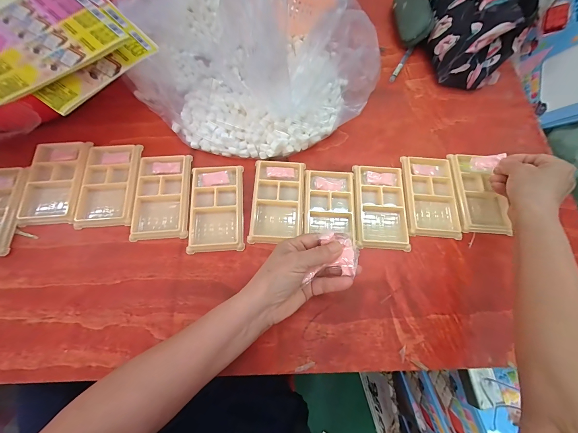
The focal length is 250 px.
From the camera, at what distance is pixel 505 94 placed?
1.571 ft

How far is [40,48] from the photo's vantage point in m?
0.31

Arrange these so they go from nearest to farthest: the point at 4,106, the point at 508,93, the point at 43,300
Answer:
the point at 4,106, the point at 43,300, the point at 508,93

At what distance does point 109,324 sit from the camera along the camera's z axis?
31.9 cm

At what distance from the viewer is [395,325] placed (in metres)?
0.33

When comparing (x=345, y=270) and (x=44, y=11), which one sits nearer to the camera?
(x=345, y=270)

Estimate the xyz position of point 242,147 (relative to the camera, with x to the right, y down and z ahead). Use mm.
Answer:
(-75, -110, 396)

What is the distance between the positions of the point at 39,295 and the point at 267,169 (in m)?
0.35

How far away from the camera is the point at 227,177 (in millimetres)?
390

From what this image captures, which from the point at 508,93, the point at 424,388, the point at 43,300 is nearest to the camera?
the point at 43,300

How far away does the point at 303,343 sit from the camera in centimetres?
32.1

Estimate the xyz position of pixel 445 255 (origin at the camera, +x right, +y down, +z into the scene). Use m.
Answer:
(0.231, 0.057, 0.368)

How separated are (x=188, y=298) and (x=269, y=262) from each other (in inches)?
5.58

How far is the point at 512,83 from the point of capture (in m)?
0.49

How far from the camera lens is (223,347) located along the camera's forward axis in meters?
0.25

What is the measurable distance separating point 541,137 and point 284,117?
46.1 centimetres

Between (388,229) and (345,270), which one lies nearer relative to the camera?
(345,270)

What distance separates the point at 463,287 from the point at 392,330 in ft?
0.40

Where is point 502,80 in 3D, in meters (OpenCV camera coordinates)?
(0.418, -0.266, 0.487)

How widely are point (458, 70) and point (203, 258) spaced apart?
0.54m

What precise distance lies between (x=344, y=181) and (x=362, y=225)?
77 millimetres

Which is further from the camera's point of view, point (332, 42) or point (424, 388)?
point (424, 388)

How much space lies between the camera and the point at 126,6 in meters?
0.41
